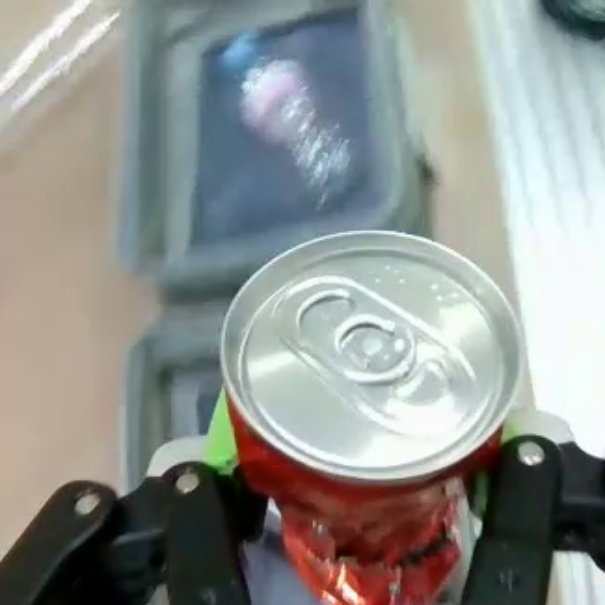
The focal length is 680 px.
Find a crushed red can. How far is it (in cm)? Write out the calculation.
Location: (371, 347)
Edges: (238, 439), (512, 401)
Size in pixels = sqrt((512 - 238)**2 + (439 - 401)**2) = 277 px
Actual size ~ 4.6 cm
Distance from the camera = focal length * actual size / size in pixels = 680 * 4.6 / 277 = 11.3 cm
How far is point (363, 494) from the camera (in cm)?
10.1
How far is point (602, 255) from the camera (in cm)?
61.5
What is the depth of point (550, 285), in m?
0.62
